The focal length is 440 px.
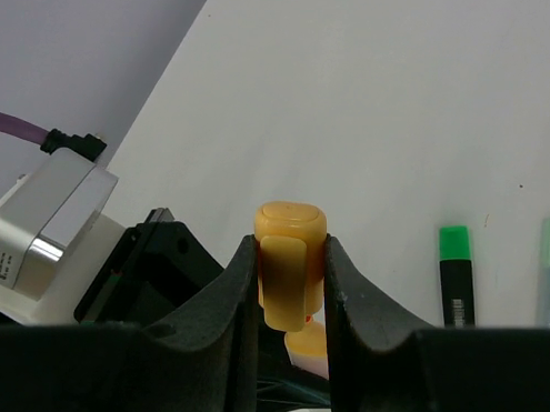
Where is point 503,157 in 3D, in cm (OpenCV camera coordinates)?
(22.2, -4.7, 40.6)

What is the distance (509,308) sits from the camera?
1.180 ft

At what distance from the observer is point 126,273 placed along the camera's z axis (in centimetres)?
18.8

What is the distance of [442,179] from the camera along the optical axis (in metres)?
0.426

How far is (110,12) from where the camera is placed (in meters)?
0.651

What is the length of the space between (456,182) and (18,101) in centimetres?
56.0

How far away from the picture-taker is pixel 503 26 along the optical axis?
17.98 inches

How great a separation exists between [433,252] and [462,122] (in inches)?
5.59

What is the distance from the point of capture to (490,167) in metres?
0.409

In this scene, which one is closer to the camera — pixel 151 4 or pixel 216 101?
pixel 216 101

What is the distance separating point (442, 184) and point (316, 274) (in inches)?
12.78

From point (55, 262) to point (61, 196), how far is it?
23 mm

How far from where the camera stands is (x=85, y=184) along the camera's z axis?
15.5 centimetres

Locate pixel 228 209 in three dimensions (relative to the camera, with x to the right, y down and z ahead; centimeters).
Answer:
(-5.6, 0.4, 52.9)

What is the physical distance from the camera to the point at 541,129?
400mm

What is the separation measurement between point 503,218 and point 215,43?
0.480m

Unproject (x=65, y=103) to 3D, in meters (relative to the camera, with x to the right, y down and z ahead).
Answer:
(-0.305, -0.149, 0.639)

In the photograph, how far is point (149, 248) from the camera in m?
0.196

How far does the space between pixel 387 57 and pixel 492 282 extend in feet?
0.944

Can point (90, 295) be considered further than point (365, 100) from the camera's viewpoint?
No

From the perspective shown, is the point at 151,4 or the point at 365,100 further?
the point at 151,4

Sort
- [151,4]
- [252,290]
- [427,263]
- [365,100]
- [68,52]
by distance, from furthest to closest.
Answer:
[151,4]
[68,52]
[365,100]
[427,263]
[252,290]

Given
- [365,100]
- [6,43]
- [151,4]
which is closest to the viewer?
[365,100]
